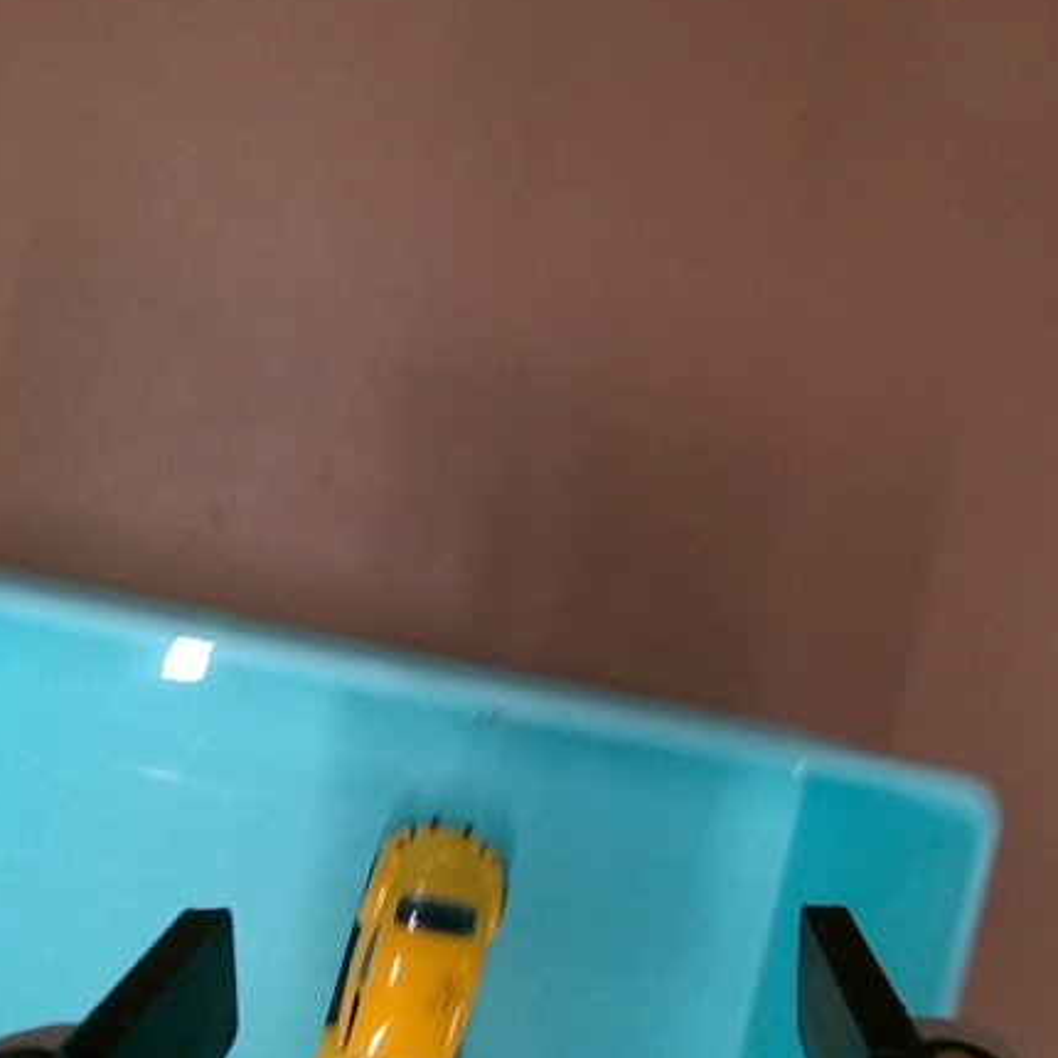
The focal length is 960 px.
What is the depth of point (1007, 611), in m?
0.363
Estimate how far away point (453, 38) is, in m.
0.316
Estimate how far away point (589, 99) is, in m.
0.325
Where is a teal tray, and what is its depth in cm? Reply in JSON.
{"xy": [25, 773], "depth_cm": 30.2}
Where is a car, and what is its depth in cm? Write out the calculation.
Position in the image: (431, 911)
Edge pixels: (343, 965), (473, 1000)
Size in the image = sqrt((473 - 343)^2 + (1000 - 965)^2) = 135 px
Physical size ≈ 4.4 cm
Depth = focal length * physical size / size in the image = 960 * 4.4 / 135 = 31.3 cm
